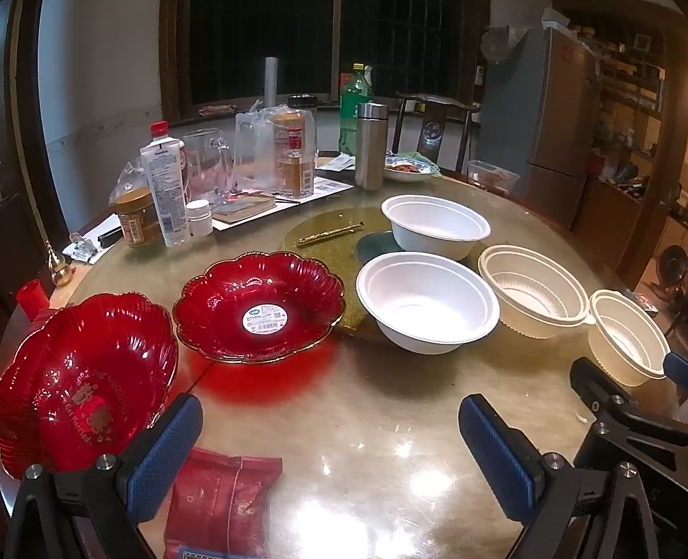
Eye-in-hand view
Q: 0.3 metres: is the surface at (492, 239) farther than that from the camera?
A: yes
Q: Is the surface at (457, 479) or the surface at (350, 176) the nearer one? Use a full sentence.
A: Of the surface at (457, 479) and the surface at (350, 176), nearest the camera position is the surface at (457, 479).
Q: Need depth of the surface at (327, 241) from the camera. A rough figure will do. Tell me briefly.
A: The scene depth at the surface at (327, 241) is 0.44 metres.
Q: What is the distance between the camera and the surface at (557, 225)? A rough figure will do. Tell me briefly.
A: The depth of the surface at (557, 225) is 0.68 metres.
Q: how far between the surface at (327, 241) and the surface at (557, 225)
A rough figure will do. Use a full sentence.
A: Going straight from the surface at (327, 241) to the surface at (557, 225) covers 0.65 metres.
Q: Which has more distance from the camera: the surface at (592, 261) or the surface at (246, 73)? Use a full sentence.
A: Depth comparison of the surface at (246, 73) and the surface at (592, 261): the farther is the surface at (246, 73).
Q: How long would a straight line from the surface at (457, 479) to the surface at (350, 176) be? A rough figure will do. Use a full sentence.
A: Between the surface at (457, 479) and the surface at (350, 176), the distance is 0.67 metres.
